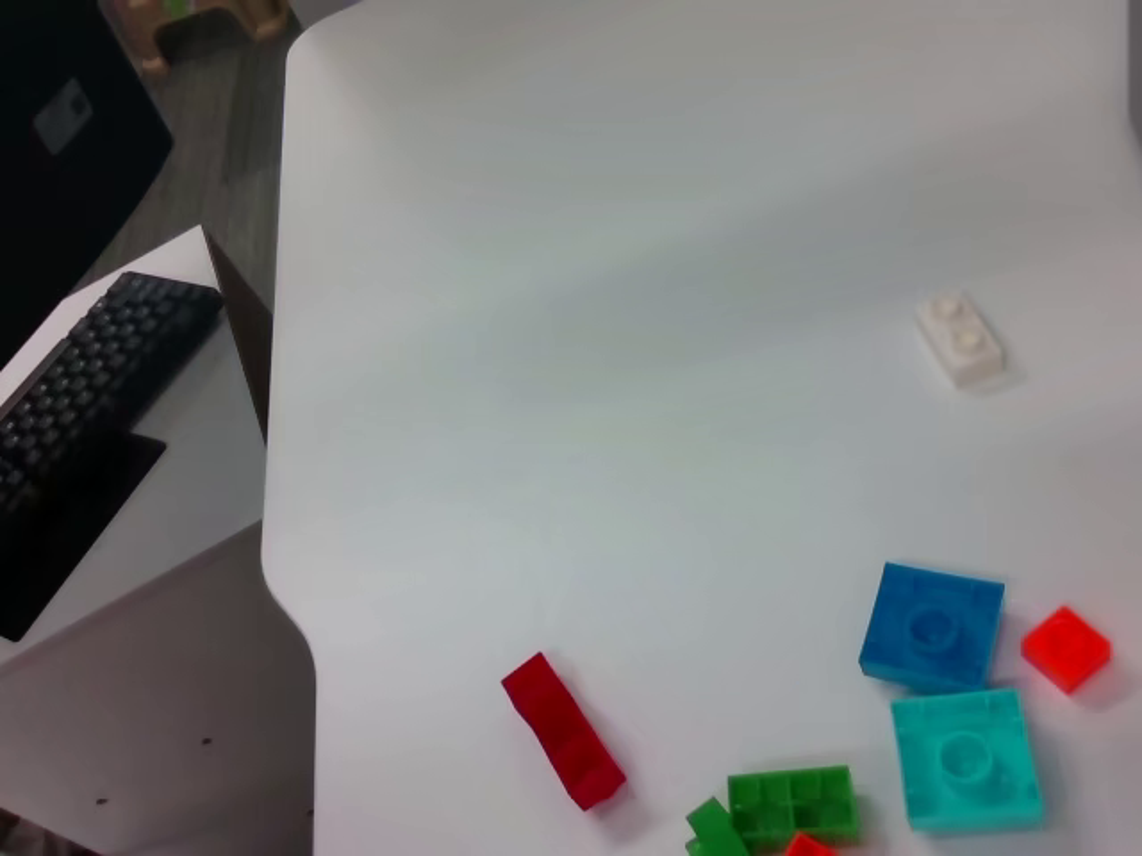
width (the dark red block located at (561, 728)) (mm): 15
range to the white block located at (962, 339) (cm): 35
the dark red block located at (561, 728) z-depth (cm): 31
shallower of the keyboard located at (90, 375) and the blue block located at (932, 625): blue block
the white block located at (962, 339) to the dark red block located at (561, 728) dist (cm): 17
